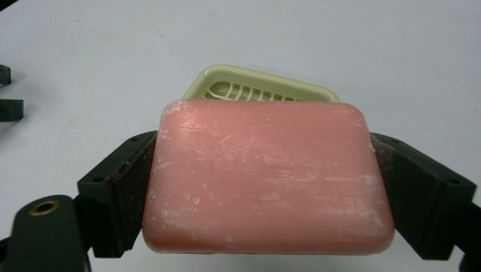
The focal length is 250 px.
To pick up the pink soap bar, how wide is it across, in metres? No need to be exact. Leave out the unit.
0.05
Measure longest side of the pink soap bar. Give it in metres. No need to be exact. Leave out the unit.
0.07
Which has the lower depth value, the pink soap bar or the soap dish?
pink soap bar
